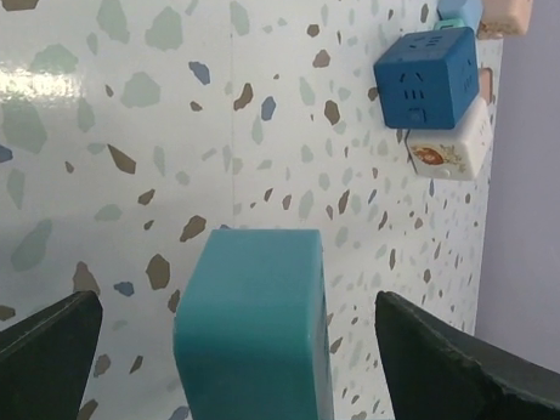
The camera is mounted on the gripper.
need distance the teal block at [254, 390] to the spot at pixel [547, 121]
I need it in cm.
67.2
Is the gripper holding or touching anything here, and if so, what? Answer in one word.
Nothing
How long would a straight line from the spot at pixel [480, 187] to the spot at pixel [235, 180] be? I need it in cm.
46.9
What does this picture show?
A teal block stands between two dark gripper fingers over a white terrazzo-patterned surface, with a blue cube that has socket-like slots and several other blocky objects near the top right.
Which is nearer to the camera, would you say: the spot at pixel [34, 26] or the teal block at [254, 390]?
teal block at [254, 390]
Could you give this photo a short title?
Blocks on a speckled surface
